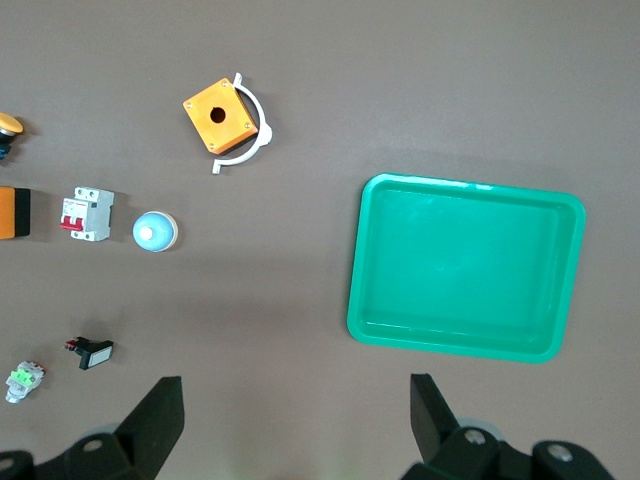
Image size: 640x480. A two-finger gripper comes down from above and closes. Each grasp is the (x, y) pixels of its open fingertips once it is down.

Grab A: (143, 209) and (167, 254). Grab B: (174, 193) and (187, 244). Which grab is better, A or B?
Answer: A

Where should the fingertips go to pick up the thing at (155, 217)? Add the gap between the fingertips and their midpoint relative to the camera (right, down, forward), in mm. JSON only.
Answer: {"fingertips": [[152, 205], [164, 255]], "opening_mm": 80, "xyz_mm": [-256, -18, 604]}

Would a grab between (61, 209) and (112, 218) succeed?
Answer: Yes

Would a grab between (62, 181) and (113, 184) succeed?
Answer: No

